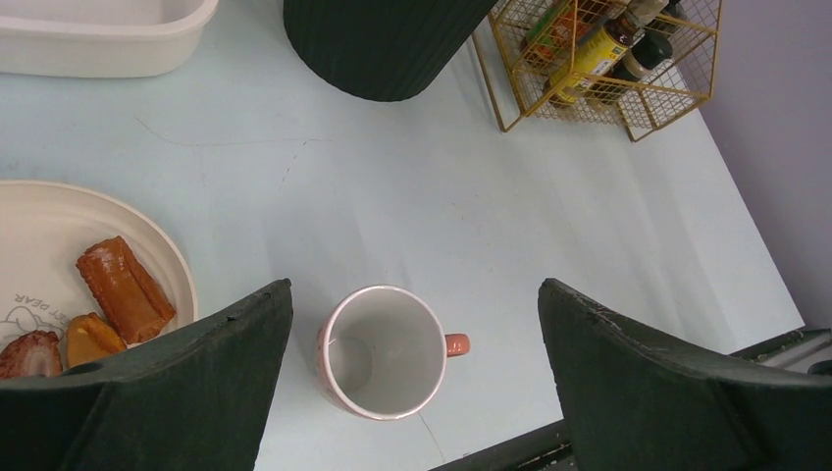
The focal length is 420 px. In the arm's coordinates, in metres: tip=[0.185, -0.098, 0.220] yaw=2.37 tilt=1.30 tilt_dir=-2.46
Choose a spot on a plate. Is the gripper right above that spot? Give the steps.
Plate: at (59, 218)
Going straight down, the gripper lands at: (306, 360)
Gap right in the picture ≈ -0.179 m
Gap up in the picture ≈ 0.084 m
Picture right, in the arm's axes = (cos(yaw), sin(yaw)) = (cos(2.37), sin(2.37)) = (-0.717, 0.697)
Picture up, in the arm's axes = (-sin(yaw), cos(yaw)) = (-0.697, -0.717)
Move = gap right · picture right + gap up · picture up = -0.179 · (-0.717, 0.697) + 0.084 · (-0.697, -0.717) = (0.070, -0.185) m
Goal = tip + move = (0.185, -0.098) + (0.070, -0.185) = (0.255, -0.283) m
Distance to move = √(0.070² + (-0.185)²) = 0.198 m
Lined up (within 0.02 m)? 0.198 ≥ 0.02, so no
